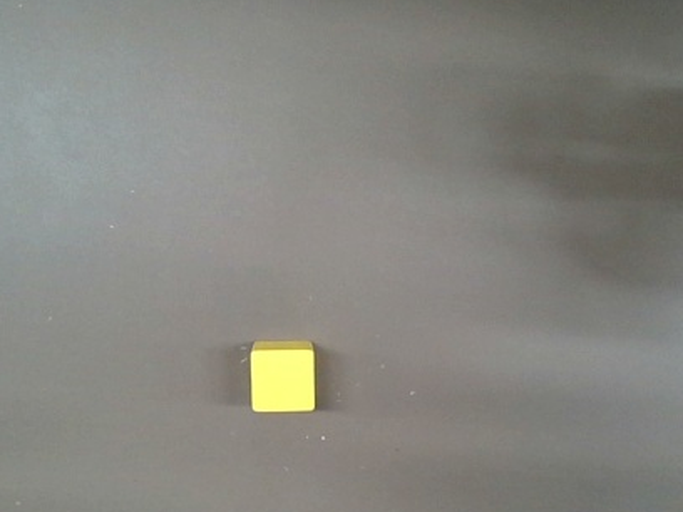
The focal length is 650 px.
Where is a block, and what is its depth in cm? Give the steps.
Pixel: (283, 377)
Opposite edges: (282, 342), (282, 412)
Apparent size = 412 - 342 = 70 px
Physical size ≈ 5.6 cm
Distance from the camera = focal length · physical size / apparent size = 650 · 5.6 / 70 = 52.0 cm
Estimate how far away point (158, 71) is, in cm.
52.6
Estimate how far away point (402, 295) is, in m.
0.55
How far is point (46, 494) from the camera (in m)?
0.58
